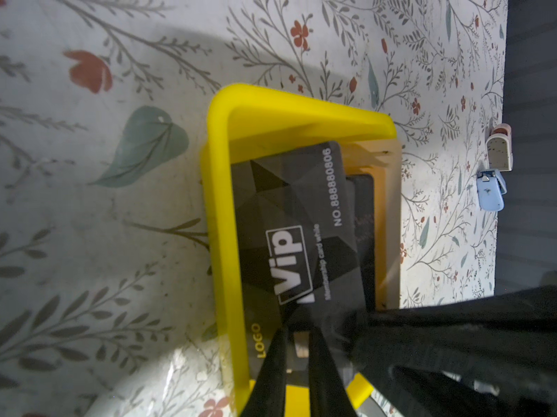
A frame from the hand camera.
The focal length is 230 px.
<question>What's the depth of the spot at column 534, row 35 in this frame?
A: 31.0 in
B: 65.1 in
C: 7.0 in
D: 14.7 in</question>
<answer>D</answer>
<question>how far apart the spot at column 17, row 43 and the spot at column 114, row 119
A: 1.0 in
B: 1.6 in</question>
<answer>A</answer>
<question>Is the spot at column 17, row 43 less than 2.1 in away from where the picture was taken?
A: Yes
B: No</question>
<answer>B</answer>
<question>Let me know the depth of the spot at column 453, row 124.
A: 10.2 in
B: 45.5 in
C: 21.5 in</question>
<answer>A</answer>
